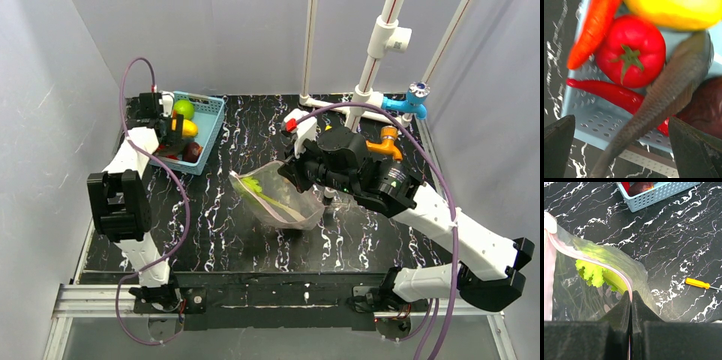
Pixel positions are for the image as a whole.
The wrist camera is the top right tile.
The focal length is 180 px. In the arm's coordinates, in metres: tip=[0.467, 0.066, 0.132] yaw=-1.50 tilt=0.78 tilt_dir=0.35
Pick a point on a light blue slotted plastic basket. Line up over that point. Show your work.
Light blue slotted plastic basket: pixel (596, 121)
Spot straight below the gripper: (632, 108)
Error right in the picture ~ -0.049 m
Error up in the picture ~ -0.022 m
Picture right, in the arm's axes = (cos(yaw), sin(yaw)) = (cos(-1.50), sin(-1.50)) = (0.071, -0.997)
Picture up, in the arm's axes = (-sin(yaw), cos(yaw)) = (0.997, 0.071)
Move = error right * picture right + error up * picture up = -0.049 * (0.071, -0.997) + (-0.022) * (0.997, 0.071) = (-0.025, 0.047) m
New position = tip + move = (0.467, 0.066) + (-0.025, 0.047) = (0.442, 0.113) m
Distance to move = sqrt((-0.025)**2 + 0.047**2) = 0.053 m
Lined up to begin with (within 0.02 m)? 0.053 >= 0.02, so no
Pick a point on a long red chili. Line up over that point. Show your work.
Long red chili: pixel (604, 91)
Spot straight below the gripper: (632, 108)
Error right in the picture ~ -0.032 m
Error up in the picture ~ 0.019 m
Picture right, in the arm's axes = (cos(yaw), sin(yaw)) = (cos(-1.50), sin(-1.50)) = (0.071, -0.997)
Picture up, in the arm's axes = (-sin(yaw), cos(yaw)) = (0.997, 0.071)
Move = error right * picture right + error up * picture up = -0.032 * (0.071, -0.997) + 0.019 * (0.997, 0.071) = (0.017, 0.033) m
New position = tip + move = (0.467, 0.066) + (0.017, 0.033) = (0.484, 0.099) m
Distance to move = sqrt(0.017**2 + 0.033**2) = 0.037 m
Lined up to begin with (within 0.02 m)? 0.037 >= 0.02, so no
